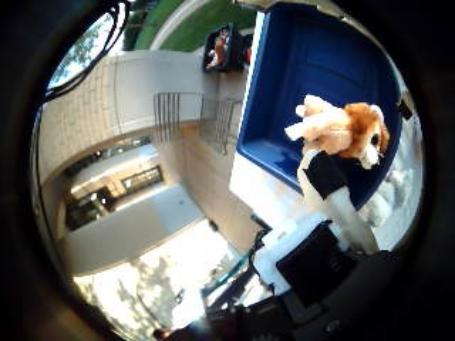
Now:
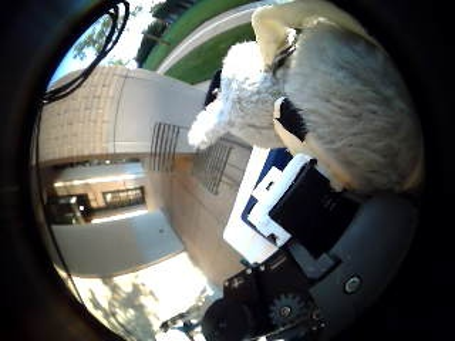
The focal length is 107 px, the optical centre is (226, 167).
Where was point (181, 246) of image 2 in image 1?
[201, 213]
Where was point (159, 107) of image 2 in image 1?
[156, 80]
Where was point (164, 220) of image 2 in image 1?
[183, 192]
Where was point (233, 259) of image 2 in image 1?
[249, 221]
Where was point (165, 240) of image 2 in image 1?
[186, 210]
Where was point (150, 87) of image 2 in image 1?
[143, 64]
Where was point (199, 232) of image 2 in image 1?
[216, 197]
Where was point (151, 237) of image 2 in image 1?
[172, 210]
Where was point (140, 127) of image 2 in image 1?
[141, 103]
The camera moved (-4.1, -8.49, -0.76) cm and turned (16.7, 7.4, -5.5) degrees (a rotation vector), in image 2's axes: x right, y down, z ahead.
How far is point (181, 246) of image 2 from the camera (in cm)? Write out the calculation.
Same point in image 1: (201, 213)
Lens distortion: too large to triangulate
Depth: about 256.8 cm
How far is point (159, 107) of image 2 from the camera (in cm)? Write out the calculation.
Same point in image 1: (156, 80)
Lens distortion: too large to triangulate
Depth: about 86.9 cm
